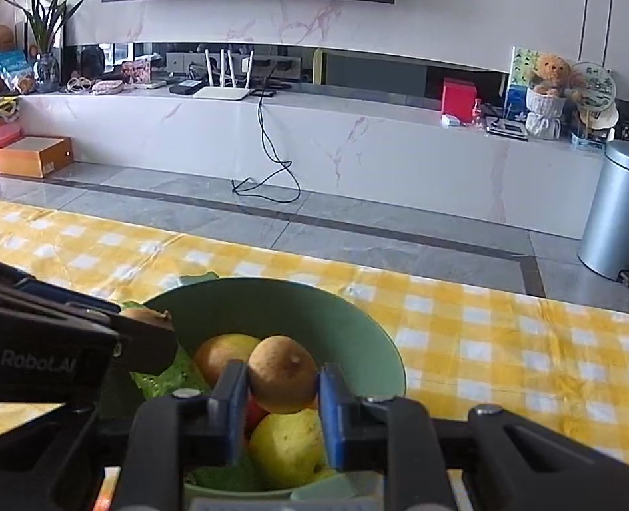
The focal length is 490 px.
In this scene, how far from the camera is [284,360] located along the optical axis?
0.463 ft

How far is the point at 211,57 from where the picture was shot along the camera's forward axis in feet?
6.187

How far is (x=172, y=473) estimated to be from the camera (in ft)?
0.220

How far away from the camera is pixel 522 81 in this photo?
63.77 inches

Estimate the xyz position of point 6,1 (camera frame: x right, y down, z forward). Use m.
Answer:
(-1.552, -1.313, 1.957)

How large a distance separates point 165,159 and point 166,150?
40 millimetres

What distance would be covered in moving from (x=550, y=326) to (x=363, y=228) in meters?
1.107

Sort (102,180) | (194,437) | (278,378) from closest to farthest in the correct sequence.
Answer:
(194,437) → (278,378) → (102,180)

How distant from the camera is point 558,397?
39.0 cm

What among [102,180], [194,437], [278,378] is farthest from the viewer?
[102,180]

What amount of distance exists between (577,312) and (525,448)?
1.647ft

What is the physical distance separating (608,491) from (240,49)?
2.004 m

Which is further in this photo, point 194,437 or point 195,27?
point 195,27

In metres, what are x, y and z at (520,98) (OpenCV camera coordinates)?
(0.750, -0.566, 1.642)

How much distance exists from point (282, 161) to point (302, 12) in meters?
0.587

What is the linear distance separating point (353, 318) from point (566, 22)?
5.566 feet

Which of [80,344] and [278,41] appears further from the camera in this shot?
[278,41]

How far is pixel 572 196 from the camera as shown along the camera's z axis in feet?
5.089

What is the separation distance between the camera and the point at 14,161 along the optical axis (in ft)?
6.034

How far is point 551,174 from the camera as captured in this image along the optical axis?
1542 mm

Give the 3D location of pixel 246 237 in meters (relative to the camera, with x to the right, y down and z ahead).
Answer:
(-0.202, -0.054, 1.487)

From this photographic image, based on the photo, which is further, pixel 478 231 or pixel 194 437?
pixel 478 231

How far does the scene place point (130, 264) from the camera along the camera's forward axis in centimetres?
53.9
